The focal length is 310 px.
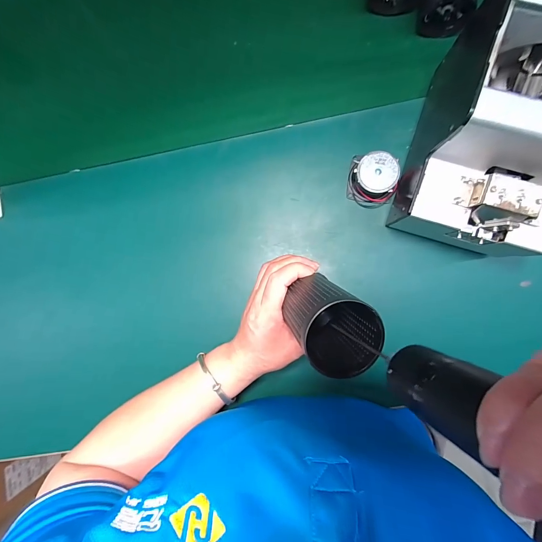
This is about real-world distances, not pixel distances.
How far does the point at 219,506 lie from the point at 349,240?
277 millimetres

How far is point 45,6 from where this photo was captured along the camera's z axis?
55.2cm

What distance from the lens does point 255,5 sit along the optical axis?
0.398 metres

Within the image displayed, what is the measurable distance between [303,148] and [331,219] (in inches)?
3.53

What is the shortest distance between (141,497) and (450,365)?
197mm

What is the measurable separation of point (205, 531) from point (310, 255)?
264 mm

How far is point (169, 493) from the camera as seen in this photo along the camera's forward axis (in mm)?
187

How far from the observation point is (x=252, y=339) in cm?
28.1

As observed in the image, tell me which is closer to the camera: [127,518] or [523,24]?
[127,518]

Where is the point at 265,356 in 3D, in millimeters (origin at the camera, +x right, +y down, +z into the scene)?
(-5, 79, 285)

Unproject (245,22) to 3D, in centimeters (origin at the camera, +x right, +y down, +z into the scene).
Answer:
(-3.4, -33.4, 41.0)

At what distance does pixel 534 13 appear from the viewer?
20.8cm

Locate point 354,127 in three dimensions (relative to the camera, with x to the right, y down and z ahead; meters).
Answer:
(0.096, -0.165, 0.352)

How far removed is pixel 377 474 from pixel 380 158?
279 mm

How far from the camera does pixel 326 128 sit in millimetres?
357

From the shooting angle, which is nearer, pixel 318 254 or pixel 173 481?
pixel 173 481

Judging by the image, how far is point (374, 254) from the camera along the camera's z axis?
1.163 feet

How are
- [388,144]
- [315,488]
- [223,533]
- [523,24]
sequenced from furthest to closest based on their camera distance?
[388,144], [523,24], [315,488], [223,533]

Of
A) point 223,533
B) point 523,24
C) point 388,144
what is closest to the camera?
point 223,533

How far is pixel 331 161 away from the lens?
1.166 feet

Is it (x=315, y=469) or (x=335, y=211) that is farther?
(x=335, y=211)

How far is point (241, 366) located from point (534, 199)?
0.924 feet

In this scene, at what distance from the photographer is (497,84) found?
29.3 centimetres
